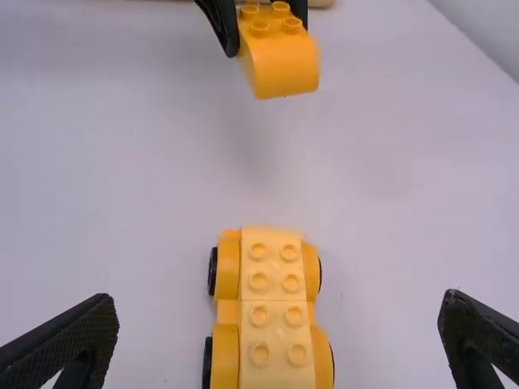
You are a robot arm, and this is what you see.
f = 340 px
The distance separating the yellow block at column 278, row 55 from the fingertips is 0.109 meters.
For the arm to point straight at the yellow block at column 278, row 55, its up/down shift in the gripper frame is 0.060 meters up.
